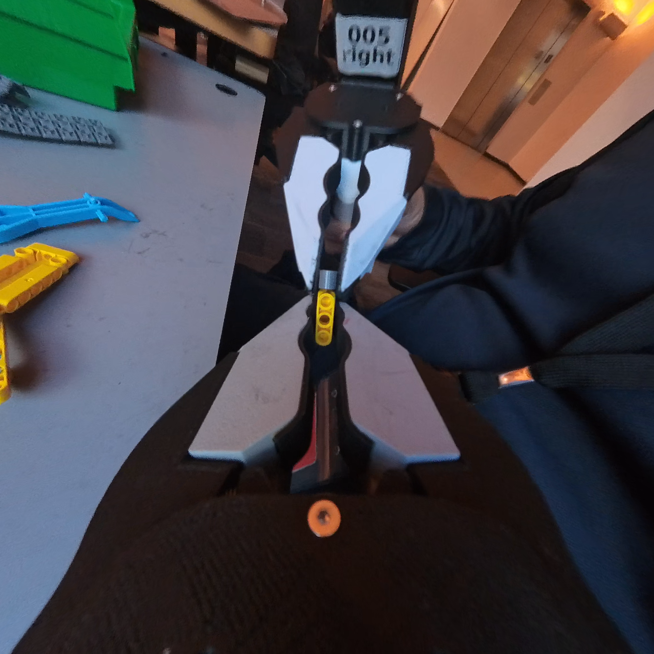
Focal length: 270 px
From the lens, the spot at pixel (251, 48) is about 47.9 centimetres away.
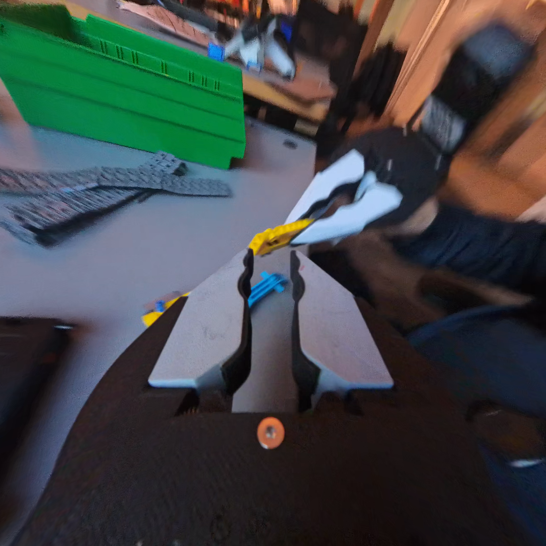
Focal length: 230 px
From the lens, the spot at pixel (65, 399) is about 13.9 centimetres away.
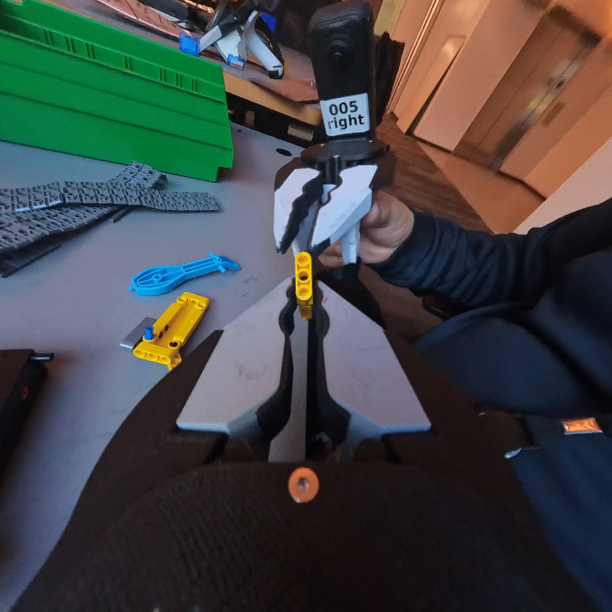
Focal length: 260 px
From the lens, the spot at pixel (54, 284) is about 19.8 centimetres away.
